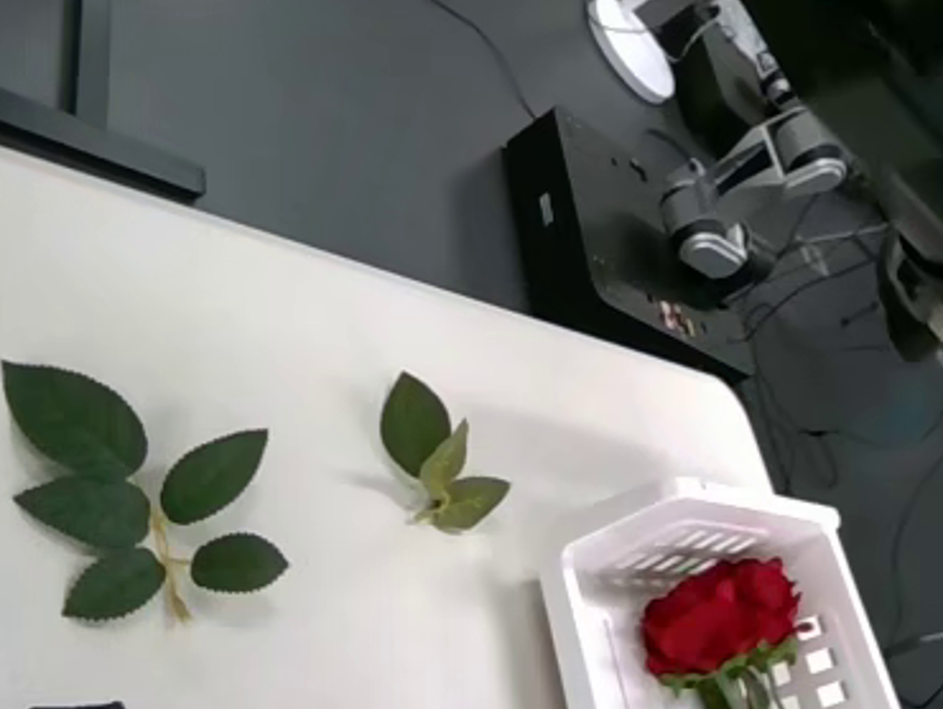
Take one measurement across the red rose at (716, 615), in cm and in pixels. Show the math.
True span ≈ 5.8 cm
Edges: (700, 576), (733, 656)
Span in the image = √((733 − 700)² + (656 − 576)²) = 87 px
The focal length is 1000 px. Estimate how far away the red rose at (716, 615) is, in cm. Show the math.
Depth = focal length × true span ÷ span in the image = 1000 × 5.8 ÷ 87 = 66.7 cm
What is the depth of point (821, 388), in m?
3.543
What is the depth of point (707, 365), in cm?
257.5
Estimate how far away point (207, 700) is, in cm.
44.9
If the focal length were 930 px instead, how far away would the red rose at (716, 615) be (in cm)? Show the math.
Depth = focal length × true span ÷ span in the image = 930 × 5.8 ÷ 87 = 62.0 cm
